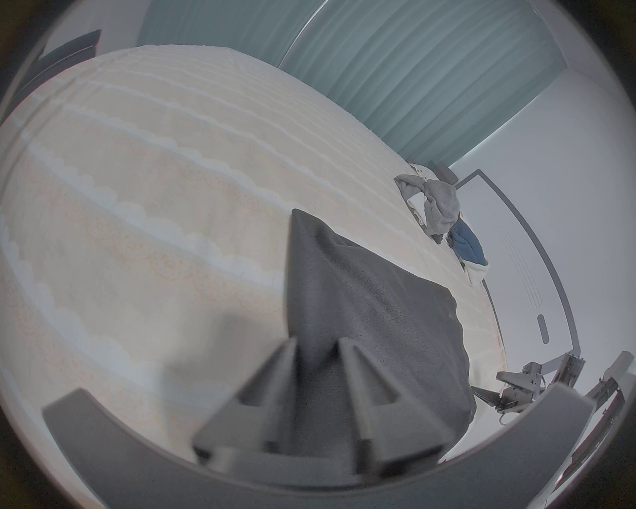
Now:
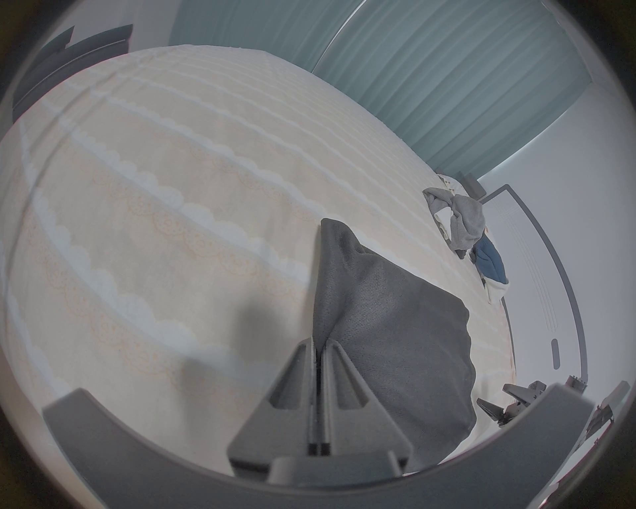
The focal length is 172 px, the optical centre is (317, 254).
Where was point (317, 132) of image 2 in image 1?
[276, 120]
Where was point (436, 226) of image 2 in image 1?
[410, 212]
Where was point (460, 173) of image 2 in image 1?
[432, 161]
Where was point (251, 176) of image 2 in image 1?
[193, 167]
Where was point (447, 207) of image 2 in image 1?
[420, 192]
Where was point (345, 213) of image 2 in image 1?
[305, 201]
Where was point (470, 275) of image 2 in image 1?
[449, 259]
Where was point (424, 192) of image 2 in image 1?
[396, 179]
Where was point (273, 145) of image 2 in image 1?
[223, 134]
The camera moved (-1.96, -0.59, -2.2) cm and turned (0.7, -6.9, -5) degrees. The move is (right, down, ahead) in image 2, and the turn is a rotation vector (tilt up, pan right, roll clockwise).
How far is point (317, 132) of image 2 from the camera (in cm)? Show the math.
Same point in image 1: (276, 120)
Lens distortion: too large to triangulate
Estimated depth ≈ 27.3 cm
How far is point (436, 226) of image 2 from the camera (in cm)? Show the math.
Same point in image 1: (410, 212)
Lens distortion: too large to triangulate
Estimated depth ≈ 39.4 cm
